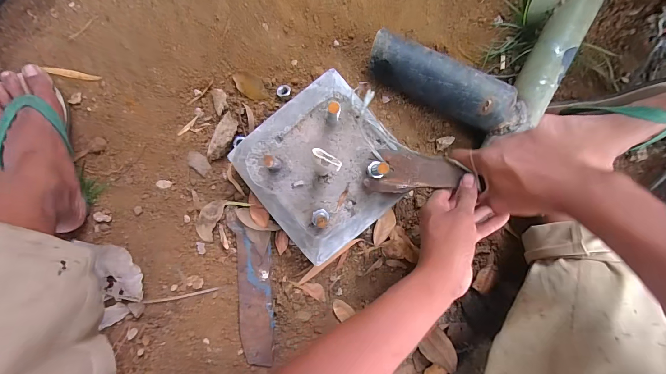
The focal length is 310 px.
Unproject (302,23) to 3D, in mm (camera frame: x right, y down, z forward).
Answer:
(-52, -284, 534)

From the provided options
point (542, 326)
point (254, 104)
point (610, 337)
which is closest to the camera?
point (610, 337)

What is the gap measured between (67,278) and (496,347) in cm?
48.2

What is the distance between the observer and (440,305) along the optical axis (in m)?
0.31

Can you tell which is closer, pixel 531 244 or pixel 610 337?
pixel 610 337

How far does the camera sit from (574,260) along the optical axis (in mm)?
380

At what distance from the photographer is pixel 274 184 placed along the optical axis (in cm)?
42.9

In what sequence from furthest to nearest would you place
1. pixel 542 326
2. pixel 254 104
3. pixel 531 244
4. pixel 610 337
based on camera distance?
pixel 254 104 > pixel 531 244 > pixel 542 326 > pixel 610 337

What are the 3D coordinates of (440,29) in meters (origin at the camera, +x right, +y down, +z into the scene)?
(0.186, -0.273, 0.533)

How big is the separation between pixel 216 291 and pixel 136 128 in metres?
0.30

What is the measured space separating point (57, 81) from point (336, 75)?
47.8 centimetres

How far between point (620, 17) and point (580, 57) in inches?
3.39

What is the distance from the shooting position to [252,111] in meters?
0.51

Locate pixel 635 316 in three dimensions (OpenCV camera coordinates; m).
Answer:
(0.328, 0.140, 0.333)

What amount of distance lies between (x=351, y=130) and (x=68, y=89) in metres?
0.49

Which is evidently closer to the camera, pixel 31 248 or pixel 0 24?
pixel 31 248

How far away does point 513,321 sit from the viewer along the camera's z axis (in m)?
0.39

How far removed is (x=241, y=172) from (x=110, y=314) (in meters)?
0.29

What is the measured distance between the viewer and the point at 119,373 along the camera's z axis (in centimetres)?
45.0

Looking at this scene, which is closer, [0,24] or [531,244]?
[531,244]

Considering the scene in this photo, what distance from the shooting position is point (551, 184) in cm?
30.7

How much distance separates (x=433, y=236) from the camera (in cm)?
33.3

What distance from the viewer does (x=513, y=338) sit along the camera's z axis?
1.274ft
